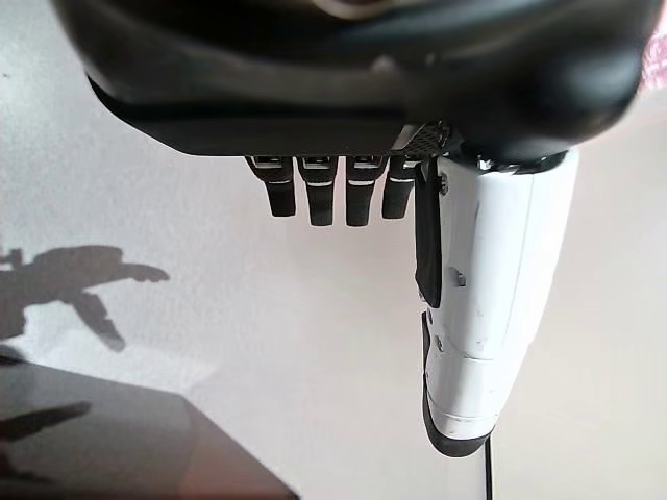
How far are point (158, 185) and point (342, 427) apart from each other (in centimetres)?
44.6

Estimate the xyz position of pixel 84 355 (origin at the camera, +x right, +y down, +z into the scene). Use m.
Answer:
(-0.244, 0.105, 0.319)

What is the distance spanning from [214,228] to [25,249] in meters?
0.18

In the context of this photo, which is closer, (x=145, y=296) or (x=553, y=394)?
(x=145, y=296)

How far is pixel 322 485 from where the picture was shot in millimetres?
494

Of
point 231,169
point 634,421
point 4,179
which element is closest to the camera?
point 4,179

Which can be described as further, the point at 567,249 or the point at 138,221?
the point at 567,249

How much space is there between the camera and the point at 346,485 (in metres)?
0.53

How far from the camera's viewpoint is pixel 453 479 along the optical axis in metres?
0.75

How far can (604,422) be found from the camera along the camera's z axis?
898mm

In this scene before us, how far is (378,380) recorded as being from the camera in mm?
628

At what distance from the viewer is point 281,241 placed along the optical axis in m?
0.52

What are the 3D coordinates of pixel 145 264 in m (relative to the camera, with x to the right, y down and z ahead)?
(-0.217, 0.021, 0.372)

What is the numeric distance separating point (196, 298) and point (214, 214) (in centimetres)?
11.2

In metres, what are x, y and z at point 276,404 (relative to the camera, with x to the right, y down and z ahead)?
(-0.090, 0.219, 0.463)

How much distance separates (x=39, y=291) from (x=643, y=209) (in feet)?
4.69

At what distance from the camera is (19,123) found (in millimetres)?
313

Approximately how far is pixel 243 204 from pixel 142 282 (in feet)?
0.55

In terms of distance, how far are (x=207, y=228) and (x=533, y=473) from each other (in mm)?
1088

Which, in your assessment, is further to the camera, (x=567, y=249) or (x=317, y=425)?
(x=567, y=249)

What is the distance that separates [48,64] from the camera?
338 mm

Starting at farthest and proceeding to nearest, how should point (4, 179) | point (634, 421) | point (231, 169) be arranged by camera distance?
point (634, 421)
point (231, 169)
point (4, 179)

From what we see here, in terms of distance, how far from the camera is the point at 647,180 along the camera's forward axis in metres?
1.07
